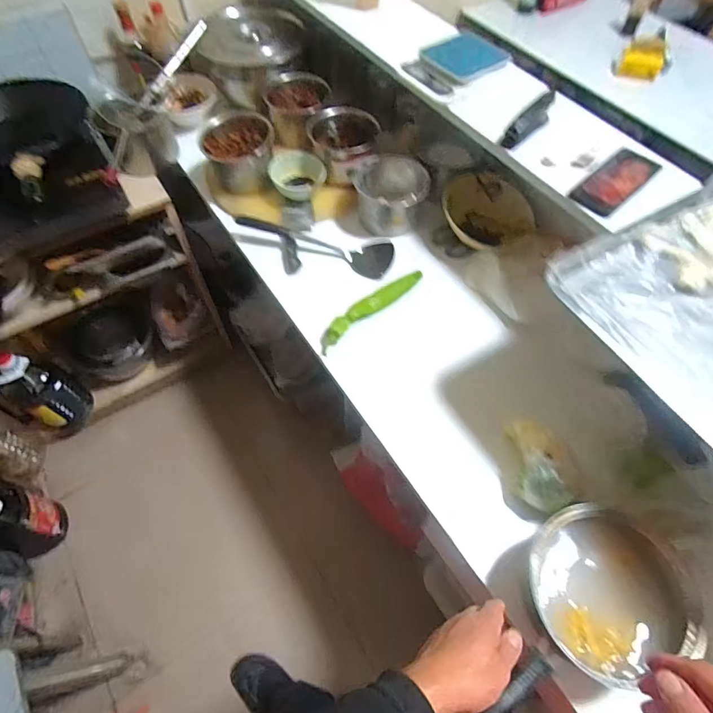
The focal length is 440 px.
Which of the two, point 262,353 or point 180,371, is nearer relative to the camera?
point 262,353

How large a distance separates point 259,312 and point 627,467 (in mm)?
891

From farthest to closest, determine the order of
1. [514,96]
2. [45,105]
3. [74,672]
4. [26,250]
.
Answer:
[74,672], [45,105], [26,250], [514,96]

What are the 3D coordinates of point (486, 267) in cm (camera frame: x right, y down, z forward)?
(24.9, -17.0, 84.6)

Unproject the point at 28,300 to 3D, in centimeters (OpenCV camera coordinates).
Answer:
(-75.8, -13.0, 102.2)

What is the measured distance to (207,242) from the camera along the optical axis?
4.273 feet

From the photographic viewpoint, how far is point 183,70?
1062mm

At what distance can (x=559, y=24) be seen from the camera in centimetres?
141.3

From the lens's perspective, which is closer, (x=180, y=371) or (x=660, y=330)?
(x=660, y=330)

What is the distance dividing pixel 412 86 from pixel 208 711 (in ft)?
4.776

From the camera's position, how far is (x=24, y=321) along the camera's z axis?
3.405ft

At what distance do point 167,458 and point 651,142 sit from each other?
1698mm

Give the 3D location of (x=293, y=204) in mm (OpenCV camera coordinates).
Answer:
(-135, -327, 951)

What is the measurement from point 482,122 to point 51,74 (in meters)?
0.939

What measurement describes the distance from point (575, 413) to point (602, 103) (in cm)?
115.4

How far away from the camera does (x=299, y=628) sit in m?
1.177

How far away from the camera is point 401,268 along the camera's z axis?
0.878 meters

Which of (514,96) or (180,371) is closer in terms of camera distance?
(514,96)

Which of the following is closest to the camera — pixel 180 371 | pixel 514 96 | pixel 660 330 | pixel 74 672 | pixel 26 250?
pixel 660 330

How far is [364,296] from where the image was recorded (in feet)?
2.775

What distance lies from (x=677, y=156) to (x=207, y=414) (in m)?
1.538

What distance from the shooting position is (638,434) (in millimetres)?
642

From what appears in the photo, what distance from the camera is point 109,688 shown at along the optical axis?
107.7cm
